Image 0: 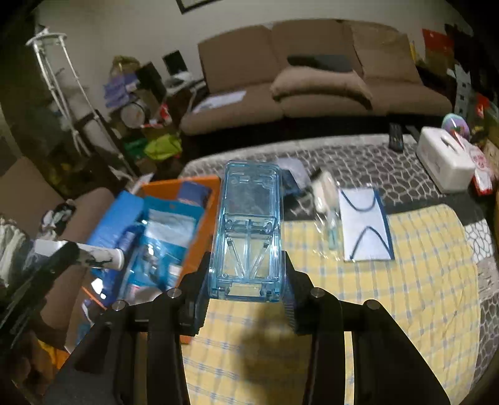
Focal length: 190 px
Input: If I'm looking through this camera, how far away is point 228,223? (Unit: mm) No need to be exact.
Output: 116 millimeters
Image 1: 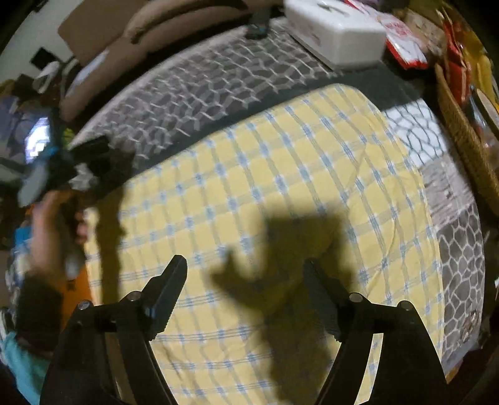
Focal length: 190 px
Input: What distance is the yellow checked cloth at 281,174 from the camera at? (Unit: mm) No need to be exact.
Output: 210 millimeters
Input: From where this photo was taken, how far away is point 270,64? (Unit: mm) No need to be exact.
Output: 258 millimeters
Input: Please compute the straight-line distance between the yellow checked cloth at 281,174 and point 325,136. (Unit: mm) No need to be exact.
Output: 75 millimeters
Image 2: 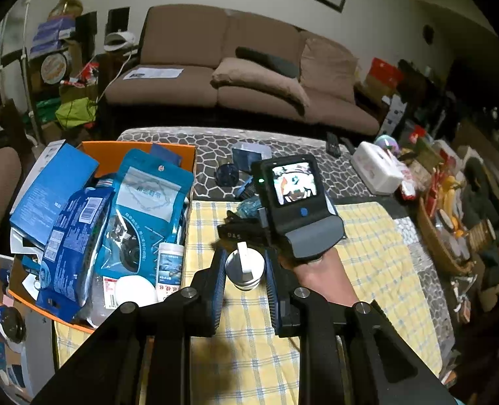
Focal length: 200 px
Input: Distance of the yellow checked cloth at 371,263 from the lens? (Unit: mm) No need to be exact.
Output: 368 millimeters
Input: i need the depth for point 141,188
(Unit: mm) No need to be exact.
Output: 231 millimeters
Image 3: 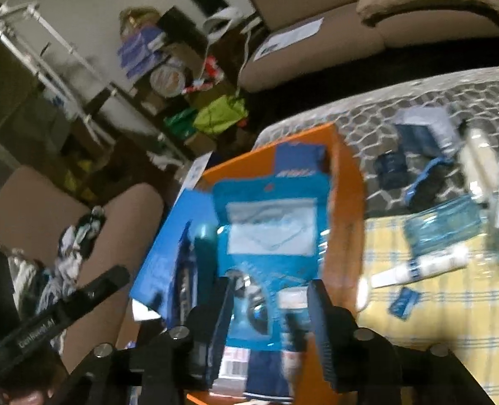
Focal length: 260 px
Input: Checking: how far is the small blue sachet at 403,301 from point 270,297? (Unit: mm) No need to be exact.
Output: 134 millimeters
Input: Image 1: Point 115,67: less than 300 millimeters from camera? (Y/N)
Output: N
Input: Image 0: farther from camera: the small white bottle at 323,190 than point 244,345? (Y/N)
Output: Y
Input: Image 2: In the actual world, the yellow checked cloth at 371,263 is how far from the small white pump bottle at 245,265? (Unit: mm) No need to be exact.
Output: 386 millimeters
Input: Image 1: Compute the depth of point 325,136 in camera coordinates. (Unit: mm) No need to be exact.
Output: 205 millimeters
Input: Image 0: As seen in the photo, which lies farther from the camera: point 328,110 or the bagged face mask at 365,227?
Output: point 328,110
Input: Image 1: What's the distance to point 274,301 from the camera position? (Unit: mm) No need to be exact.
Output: 182 millimeters
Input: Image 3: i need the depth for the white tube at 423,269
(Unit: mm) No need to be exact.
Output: 201 millimeters
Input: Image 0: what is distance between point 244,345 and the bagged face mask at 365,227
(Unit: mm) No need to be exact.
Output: 284 millimeters
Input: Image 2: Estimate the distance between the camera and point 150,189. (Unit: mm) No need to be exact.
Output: 239 millimeters
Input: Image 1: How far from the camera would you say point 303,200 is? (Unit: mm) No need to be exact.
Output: 198 millimeters
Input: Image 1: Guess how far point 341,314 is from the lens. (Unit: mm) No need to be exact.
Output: 63 millimeters
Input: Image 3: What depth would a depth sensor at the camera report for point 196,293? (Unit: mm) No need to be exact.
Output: 244 millimeters
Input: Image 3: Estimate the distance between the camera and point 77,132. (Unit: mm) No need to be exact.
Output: 920 millimeters
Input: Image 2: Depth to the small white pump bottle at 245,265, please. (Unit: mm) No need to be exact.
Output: 105 millimeters
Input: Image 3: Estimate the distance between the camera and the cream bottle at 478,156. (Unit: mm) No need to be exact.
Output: 196 millimeters
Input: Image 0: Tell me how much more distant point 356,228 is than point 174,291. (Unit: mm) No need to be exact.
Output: 228 millimeters
